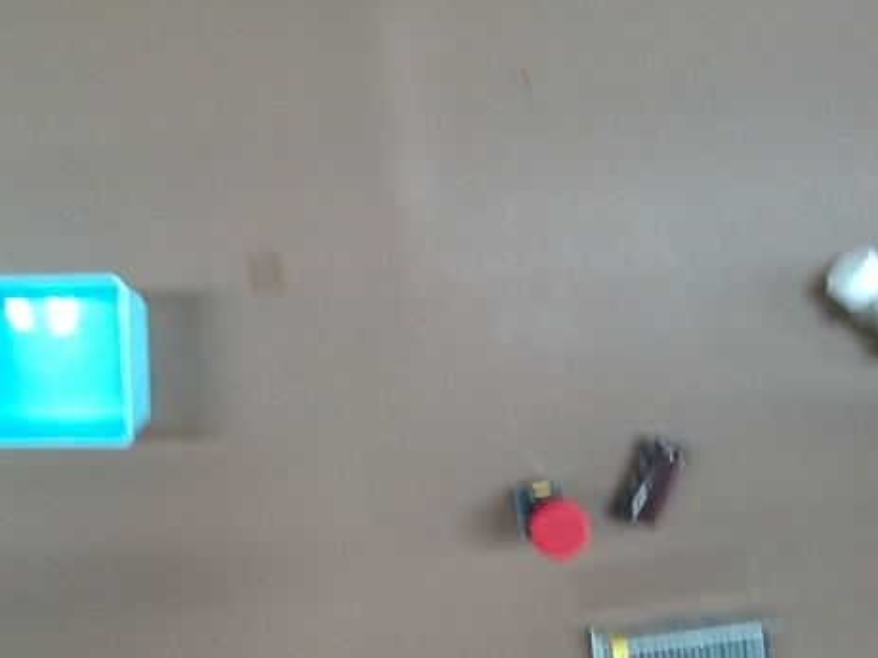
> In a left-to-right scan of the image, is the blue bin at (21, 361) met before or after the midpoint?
before
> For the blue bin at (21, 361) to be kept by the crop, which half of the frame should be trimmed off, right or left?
right
